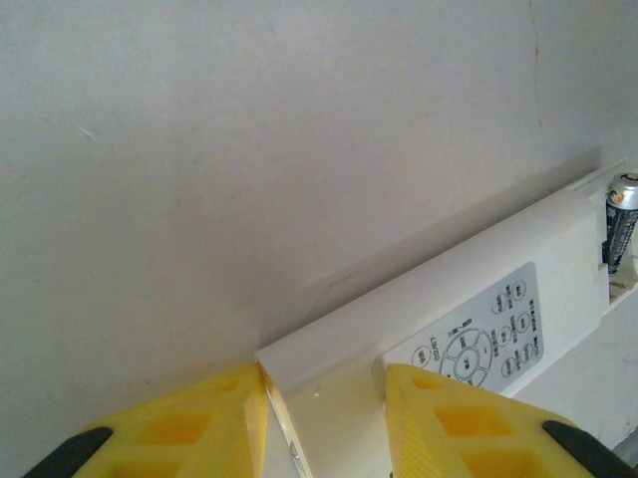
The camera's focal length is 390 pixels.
**Question:** How far apart, point to point, are point (34, 266) and point (174, 360)?
a) 0.015 meters
b) 0.034 meters
c) 0.051 meters
d) 0.023 meters
**Answer:** b)

**Question:** distance camera point (132, 200)
a) 0.047 meters
b) 0.078 meters
**Answer:** b)

**Question:** depth of point (34, 266)
a) 0.192 meters
b) 0.118 meters
c) 0.044 meters
d) 0.072 meters
**Answer:** d)

**Question:** please estimate depth for point (174, 360)
a) 0.026 meters
b) 0.039 meters
c) 0.058 meters
d) 0.087 meters
**Answer:** d)

**Question:** Along the viewing direction, how far away is point (506, 321)?
a) 0.183 meters
b) 0.113 meters
**Answer:** b)

